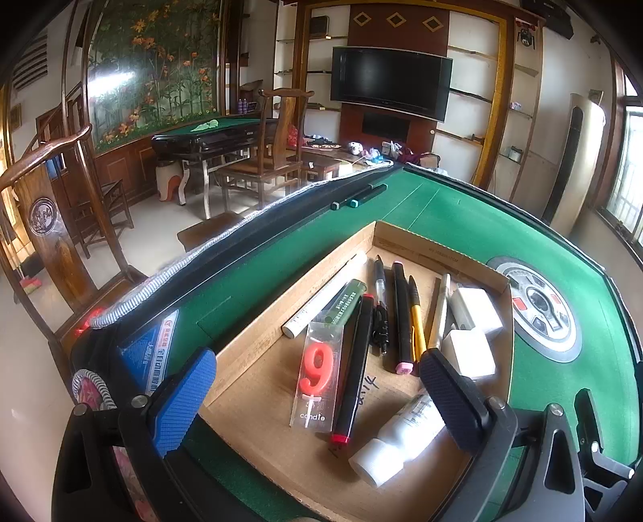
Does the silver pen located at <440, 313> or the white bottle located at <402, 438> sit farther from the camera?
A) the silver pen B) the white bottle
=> A
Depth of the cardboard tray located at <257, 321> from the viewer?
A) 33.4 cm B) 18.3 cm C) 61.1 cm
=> B
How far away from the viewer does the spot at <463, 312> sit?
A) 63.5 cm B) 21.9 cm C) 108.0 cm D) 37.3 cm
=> B
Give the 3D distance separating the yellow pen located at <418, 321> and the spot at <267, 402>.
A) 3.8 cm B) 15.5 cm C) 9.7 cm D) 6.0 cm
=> B
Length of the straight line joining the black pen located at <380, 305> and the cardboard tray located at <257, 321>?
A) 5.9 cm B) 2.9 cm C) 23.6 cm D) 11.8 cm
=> D
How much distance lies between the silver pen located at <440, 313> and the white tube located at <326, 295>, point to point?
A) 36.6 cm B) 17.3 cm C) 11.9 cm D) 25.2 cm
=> C
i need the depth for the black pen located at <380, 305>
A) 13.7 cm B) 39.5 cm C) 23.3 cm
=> C
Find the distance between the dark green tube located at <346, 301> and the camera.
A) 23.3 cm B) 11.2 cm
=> A
